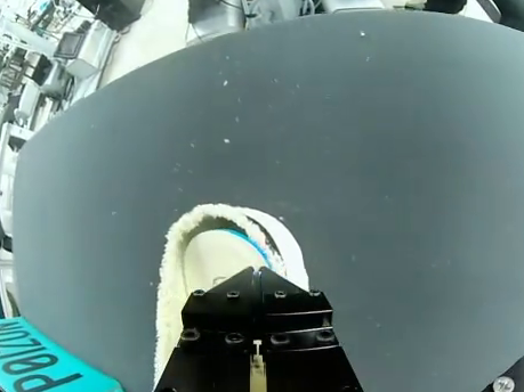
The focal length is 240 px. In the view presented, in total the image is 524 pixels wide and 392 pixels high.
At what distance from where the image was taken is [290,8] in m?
0.767

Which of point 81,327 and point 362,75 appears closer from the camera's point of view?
point 362,75

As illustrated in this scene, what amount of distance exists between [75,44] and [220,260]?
193.1cm

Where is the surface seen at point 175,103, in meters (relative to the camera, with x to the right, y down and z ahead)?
(-0.076, -0.082, 0.195)

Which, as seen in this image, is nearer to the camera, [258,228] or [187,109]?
[258,228]

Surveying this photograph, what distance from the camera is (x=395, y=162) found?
0.141 m

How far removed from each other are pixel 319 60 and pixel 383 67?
0.165 feet

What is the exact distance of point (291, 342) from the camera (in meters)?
0.069

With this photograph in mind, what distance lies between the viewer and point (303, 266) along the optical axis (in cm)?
14.7

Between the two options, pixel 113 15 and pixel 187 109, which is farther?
pixel 113 15

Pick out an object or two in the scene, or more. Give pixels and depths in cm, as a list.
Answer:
- shoe [216, 239]: 12.3 cm

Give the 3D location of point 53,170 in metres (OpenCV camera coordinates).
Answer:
(-0.303, -0.033, 0.253)

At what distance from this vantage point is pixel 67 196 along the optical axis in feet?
0.764

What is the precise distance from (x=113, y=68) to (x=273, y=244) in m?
1.894

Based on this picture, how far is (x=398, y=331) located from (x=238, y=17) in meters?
0.991

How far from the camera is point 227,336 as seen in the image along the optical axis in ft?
0.232

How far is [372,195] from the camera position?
0.143 meters

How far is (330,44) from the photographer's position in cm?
16.3
